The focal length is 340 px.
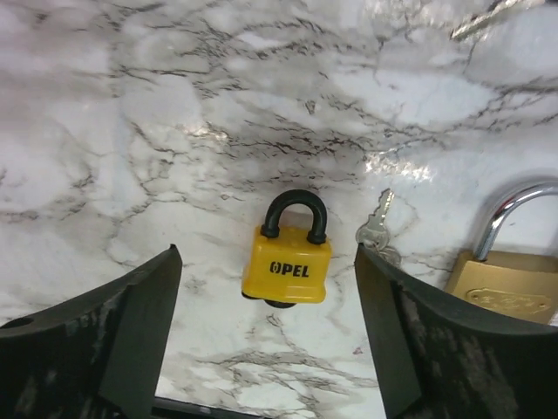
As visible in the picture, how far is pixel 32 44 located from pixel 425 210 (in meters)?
0.220

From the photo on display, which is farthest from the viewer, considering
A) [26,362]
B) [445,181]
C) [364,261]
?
[445,181]

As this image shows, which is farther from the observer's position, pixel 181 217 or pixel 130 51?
pixel 181 217

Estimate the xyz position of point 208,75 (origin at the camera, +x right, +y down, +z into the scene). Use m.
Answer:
(-0.035, -0.066, 0.165)

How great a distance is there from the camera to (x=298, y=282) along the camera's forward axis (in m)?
0.189

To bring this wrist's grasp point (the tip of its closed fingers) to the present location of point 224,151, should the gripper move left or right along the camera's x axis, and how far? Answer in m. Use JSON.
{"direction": "left", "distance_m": 0.024}

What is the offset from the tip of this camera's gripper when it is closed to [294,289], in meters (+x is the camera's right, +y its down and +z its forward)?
(0.013, 0.024, 0.041)

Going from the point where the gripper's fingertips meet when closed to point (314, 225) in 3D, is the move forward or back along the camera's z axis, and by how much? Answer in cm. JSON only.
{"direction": "forward", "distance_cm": 3.9}

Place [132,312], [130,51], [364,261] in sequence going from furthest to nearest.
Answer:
[130,51] > [364,261] > [132,312]

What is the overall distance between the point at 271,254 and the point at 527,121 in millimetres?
144

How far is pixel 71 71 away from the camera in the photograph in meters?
0.168

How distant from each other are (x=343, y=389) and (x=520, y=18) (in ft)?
0.887

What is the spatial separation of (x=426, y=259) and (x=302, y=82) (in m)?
0.130

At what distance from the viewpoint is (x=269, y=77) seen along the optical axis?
0.164 metres

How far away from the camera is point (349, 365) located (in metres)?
0.264

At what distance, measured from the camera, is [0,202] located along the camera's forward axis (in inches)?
8.27

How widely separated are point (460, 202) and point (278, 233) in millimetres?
103

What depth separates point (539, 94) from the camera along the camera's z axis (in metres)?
0.160

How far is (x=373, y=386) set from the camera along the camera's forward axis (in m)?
0.275

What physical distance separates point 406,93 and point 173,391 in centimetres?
29.6

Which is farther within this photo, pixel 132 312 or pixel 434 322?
pixel 132 312

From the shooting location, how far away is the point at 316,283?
0.191m

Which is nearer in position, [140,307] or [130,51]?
[140,307]

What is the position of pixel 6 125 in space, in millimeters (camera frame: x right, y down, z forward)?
(-150, -47, 185)

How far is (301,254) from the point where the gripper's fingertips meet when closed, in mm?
39

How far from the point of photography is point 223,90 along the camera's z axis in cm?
16.8

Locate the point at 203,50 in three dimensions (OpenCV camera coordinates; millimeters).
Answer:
(-37, -76, 160)
